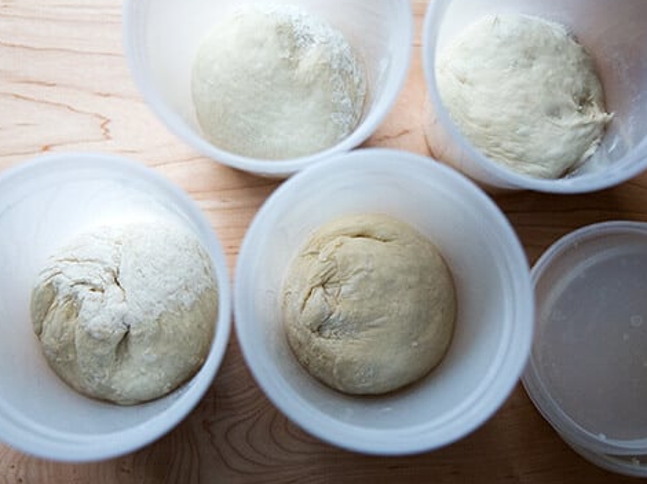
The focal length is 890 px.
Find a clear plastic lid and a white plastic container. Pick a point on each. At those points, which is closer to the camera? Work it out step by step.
Clear plastic lid: at (633, 337), depth ≈ 44.0 cm
White plastic container: at (3, 292), depth ≈ 38.8 cm
Comparison: 38.8 < 44.0
Closer to the camera: white plastic container
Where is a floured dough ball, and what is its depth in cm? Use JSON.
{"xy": [127, 311], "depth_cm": 37.6}
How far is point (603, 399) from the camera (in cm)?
43.7
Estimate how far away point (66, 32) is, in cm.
43.2
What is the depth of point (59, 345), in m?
0.38
